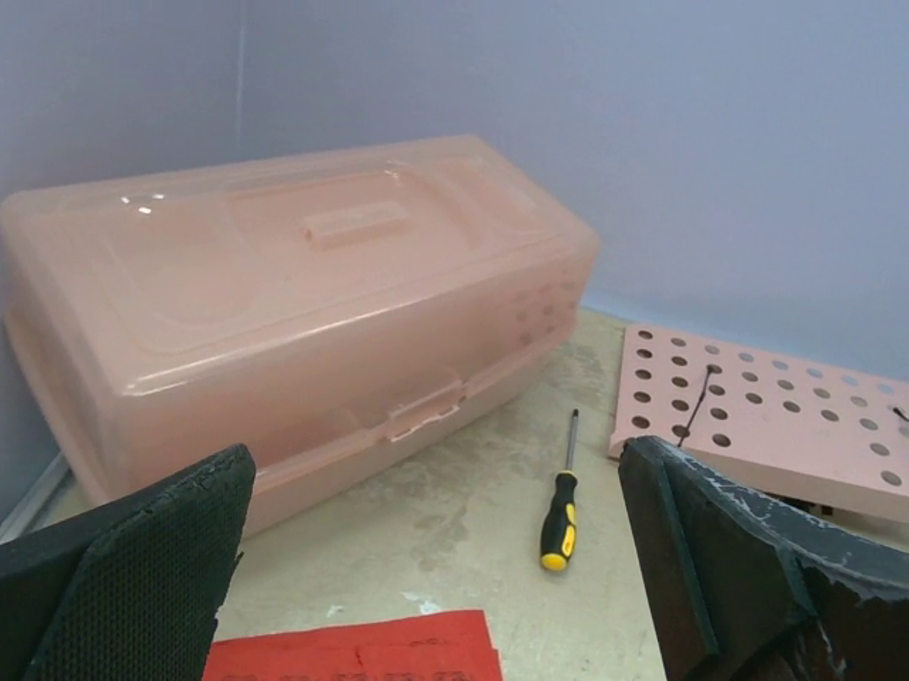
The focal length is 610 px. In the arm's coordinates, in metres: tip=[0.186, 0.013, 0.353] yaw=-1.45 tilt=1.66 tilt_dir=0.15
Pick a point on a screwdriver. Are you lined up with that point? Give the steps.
Screwdriver: pixel (560, 518)
Spot straight below the gripper: (361, 668)
Offset right in the image: about 0.170 m
Offset up in the image: about 0.200 m
Image right, in the arm's axes = (cos(yaw), sin(yaw)) = (cos(-1.45), sin(-1.45)) = (0.121, -0.993)
Image up, in the arm's axes = (-sin(yaw), cos(yaw)) = (0.993, 0.121)
Move = offset right * image right + offset up * image up = 0.170 * (0.121, -0.993) + 0.200 * (0.993, 0.121) = (0.219, -0.145) m
New position = tip + move = (0.186, 0.013) + (0.219, -0.145) = (0.405, -0.132) m
Length of the move = sqrt(0.219^2 + (-0.145)^2) = 0.263 m
Lined up (within 0.02 m)? 0.263 >= 0.02, so no
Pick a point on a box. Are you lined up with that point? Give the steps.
Box: pixel (304, 305)
Spot straight below the gripper: (361, 668)
Offset right in the image: about -0.064 m
Offset up in the image: about 0.198 m
Image right, in the arm's axes = (cos(yaw), sin(yaw)) = (cos(-1.45), sin(-1.45)) = (0.121, -0.993)
Image up, in the arm's axes = (-sin(yaw), cos(yaw)) = (0.993, 0.121)
Move = offset right * image right + offset up * image up = -0.064 * (0.121, -0.993) + 0.198 * (0.993, 0.121) = (0.189, 0.088) m
New position = tip + move = (0.186, 0.013) + (0.189, 0.088) = (0.375, 0.101) m
Length of the move = sqrt(0.189^2 + 0.088^2) = 0.208 m
Lined up (within 0.02 m)? 0.208 >= 0.02, so no
